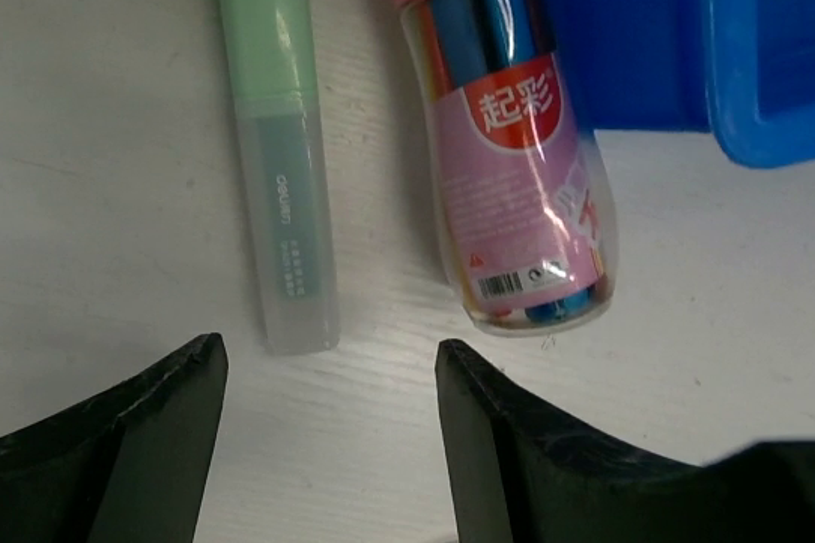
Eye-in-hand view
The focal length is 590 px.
Operator: If this image were split down the middle into two tiles, which tile would lack the part of the blue tray located at (699, 23), right or left?
A) left
B) right
Robot: A) left
Operator: On which side should I place a label so it stays clear of the blue tray located at (699, 23), left or right?
A) left
B) right
Robot: A) left
